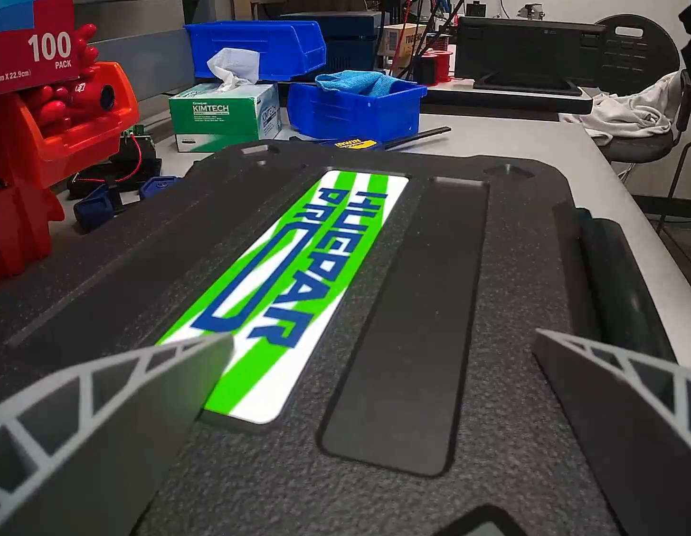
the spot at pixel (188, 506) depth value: 0.086 meters
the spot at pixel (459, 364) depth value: 0.116 meters
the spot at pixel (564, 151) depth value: 0.599 meters
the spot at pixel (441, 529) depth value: 0.081 meters
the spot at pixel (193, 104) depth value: 0.590 meters
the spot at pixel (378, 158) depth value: 0.237 meters
